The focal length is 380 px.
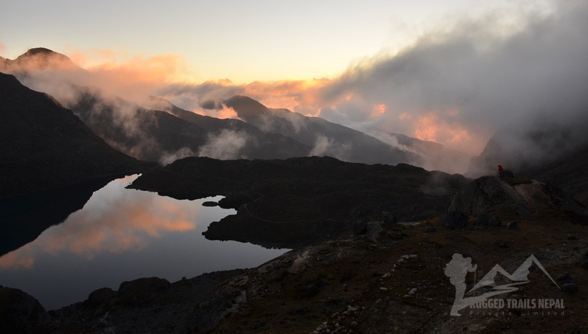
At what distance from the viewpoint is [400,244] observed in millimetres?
54062

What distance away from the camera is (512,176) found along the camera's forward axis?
77.7m

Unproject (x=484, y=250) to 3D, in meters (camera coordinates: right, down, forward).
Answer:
(24.23, 10.69, 48.44)

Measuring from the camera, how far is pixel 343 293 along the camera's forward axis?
45156 millimetres

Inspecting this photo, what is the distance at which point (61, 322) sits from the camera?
255 feet

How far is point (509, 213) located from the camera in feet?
202

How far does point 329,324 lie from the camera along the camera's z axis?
37719 mm

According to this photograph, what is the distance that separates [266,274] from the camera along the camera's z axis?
2247 inches

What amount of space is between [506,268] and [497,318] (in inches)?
464

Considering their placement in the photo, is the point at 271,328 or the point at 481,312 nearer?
the point at 481,312

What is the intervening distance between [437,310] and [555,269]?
14744 mm

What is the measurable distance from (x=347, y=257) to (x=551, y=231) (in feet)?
93.7

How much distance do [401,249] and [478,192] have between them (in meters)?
29.4

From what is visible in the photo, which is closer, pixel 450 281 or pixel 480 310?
pixel 480 310

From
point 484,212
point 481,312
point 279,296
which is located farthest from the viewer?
point 484,212

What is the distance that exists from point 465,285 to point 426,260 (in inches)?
277

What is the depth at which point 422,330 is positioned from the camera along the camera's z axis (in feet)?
113

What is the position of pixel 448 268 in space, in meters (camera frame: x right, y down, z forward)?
(18.43, 12.11, 45.47)

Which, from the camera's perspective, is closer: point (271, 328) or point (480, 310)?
point (480, 310)

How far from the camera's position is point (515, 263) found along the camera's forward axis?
144 feet

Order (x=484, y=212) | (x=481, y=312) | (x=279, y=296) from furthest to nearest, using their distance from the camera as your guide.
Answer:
(x=484, y=212) → (x=279, y=296) → (x=481, y=312)

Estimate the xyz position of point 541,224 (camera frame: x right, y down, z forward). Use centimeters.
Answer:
(3690, 862, 5666)

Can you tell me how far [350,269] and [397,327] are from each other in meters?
15.3
